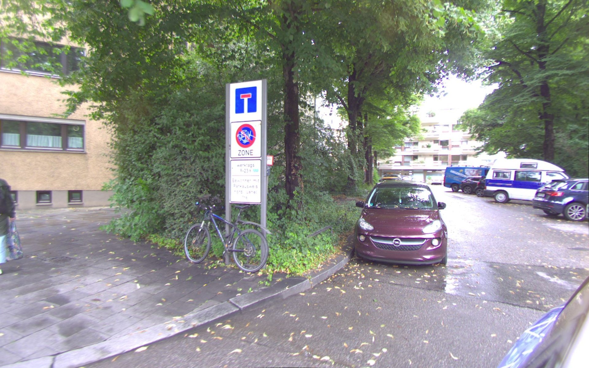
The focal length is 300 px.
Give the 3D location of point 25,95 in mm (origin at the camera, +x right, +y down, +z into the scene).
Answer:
(-9926, -3069, 11395)

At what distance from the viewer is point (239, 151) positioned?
4966 millimetres

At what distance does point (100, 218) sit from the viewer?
976 cm

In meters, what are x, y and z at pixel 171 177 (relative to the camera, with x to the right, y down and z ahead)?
(-2.40, -0.05, 6.12)

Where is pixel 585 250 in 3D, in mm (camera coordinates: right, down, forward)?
(6176, 1400, 6368)

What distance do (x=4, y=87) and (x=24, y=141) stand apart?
1.94 meters

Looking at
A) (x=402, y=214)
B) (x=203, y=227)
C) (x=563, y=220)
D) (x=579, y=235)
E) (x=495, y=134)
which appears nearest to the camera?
(x=402, y=214)

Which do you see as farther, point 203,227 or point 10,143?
point 10,143

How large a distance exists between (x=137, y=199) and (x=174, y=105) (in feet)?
7.52

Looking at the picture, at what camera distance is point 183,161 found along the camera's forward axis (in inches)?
236

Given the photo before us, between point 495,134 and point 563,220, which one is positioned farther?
point 495,134

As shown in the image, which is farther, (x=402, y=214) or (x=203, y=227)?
(x=203, y=227)

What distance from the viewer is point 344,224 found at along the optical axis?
849cm

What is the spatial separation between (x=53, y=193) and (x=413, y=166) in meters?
58.4

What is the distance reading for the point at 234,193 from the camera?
5.01m

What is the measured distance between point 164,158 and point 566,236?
9.89 metres

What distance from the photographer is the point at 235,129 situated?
16.3 feet

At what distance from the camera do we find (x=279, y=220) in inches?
287

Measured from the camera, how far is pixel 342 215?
8.75 m

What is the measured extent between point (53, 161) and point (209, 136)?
860cm

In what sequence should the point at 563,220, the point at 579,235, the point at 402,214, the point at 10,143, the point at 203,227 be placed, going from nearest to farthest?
the point at 402,214 → the point at 203,227 → the point at 579,235 → the point at 563,220 → the point at 10,143

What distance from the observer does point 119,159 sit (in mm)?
7443

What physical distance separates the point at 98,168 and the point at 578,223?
17103 mm
